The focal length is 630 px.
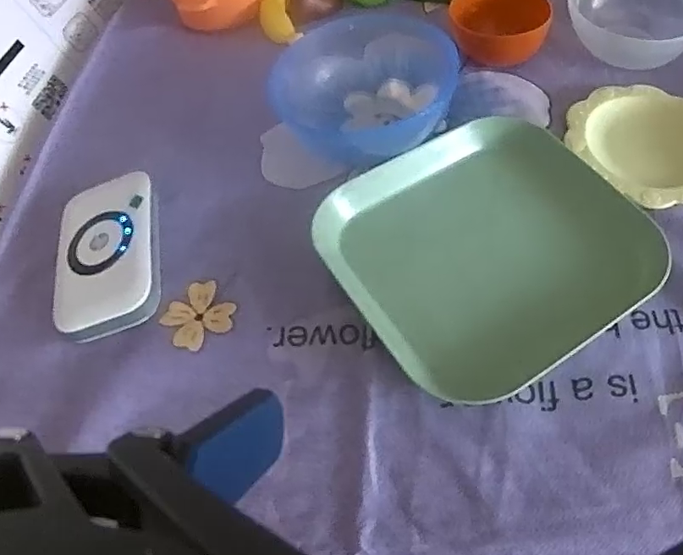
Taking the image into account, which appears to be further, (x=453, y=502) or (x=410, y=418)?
(x=410, y=418)

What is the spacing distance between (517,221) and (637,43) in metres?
0.14

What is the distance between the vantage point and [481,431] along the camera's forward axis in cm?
25.0

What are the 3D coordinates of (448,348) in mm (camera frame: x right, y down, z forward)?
(46, 31, 274)

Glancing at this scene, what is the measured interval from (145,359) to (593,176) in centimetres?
24.2

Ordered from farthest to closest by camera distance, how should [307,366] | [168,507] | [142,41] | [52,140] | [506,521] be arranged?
[142,41] → [52,140] → [307,366] → [506,521] → [168,507]

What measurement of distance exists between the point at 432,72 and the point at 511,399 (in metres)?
0.20

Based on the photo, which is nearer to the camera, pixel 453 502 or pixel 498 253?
pixel 453 502

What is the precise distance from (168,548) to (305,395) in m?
0.21

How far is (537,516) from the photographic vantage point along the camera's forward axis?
22.6 centimetres

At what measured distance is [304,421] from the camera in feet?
0.88

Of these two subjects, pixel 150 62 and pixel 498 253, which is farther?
pixel 150 62

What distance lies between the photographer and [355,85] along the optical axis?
0.39 metres

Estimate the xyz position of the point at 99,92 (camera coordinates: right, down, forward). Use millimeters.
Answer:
(-185, -131, 431)

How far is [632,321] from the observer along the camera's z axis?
264 mm

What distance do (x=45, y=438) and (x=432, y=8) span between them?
377 mm

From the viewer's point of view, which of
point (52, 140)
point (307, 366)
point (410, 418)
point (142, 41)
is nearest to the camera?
point (410, 418)

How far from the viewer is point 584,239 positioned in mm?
289

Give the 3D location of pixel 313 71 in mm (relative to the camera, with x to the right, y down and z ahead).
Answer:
(-19, -120, 359)

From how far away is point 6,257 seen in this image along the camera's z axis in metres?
0.36

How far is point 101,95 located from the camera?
429 mm

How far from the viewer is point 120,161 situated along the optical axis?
386 millimetres
